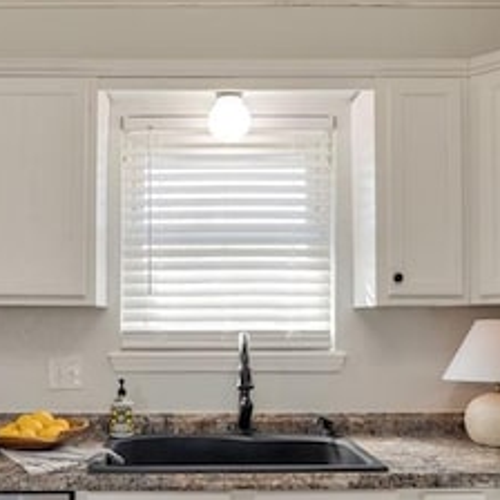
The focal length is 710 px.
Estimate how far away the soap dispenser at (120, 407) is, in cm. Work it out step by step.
Edges: (121, 377), (121, 437)
Physical size: about 20.8 cm
Apparent size = 437 - 377 = 60 px
Distance from the camera = focal length * physical size / apparent size = 710 * 20.8 / 60 = 246.1 cm
